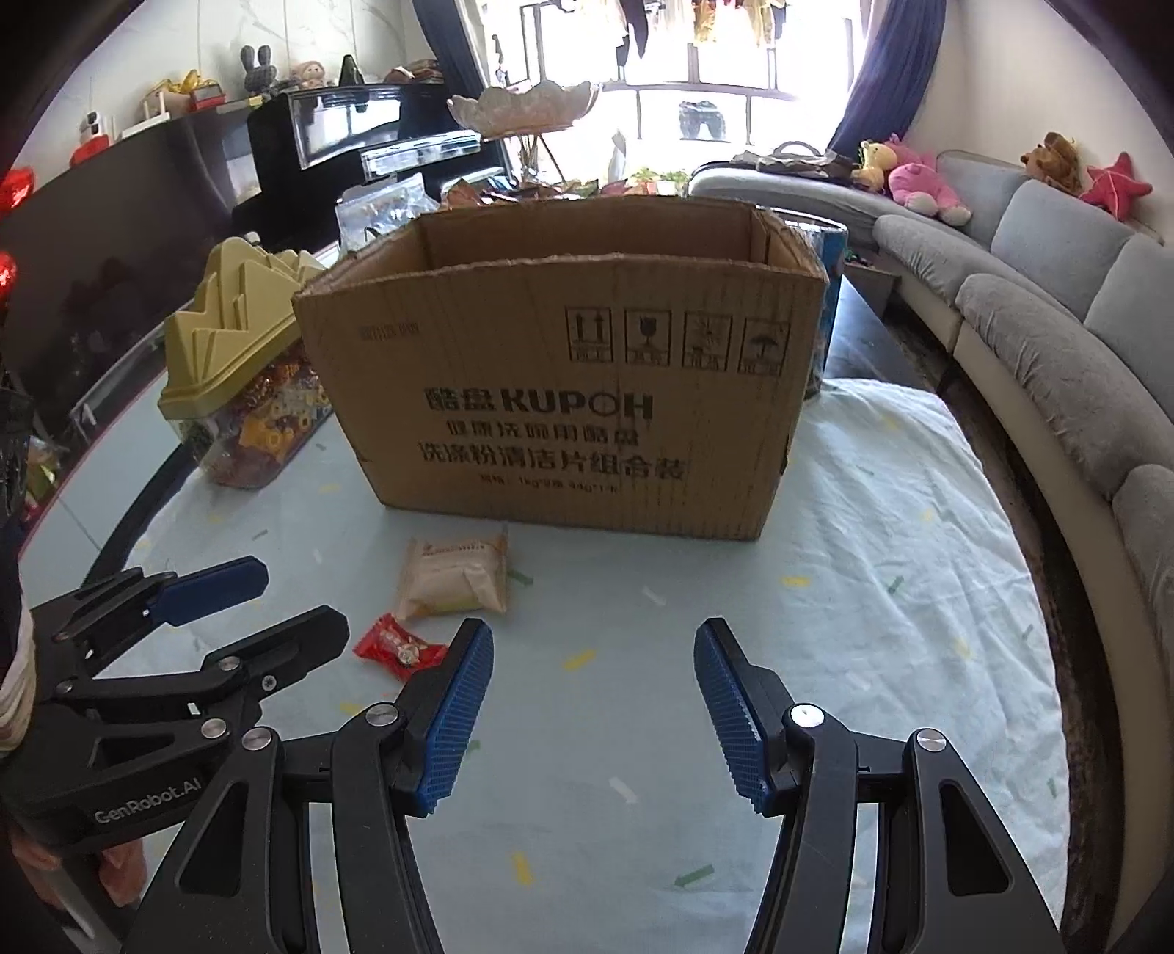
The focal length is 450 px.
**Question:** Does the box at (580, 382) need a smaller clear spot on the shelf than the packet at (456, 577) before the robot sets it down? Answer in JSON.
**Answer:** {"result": "no"}

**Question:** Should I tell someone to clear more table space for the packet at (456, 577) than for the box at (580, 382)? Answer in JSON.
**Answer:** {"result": "no"}

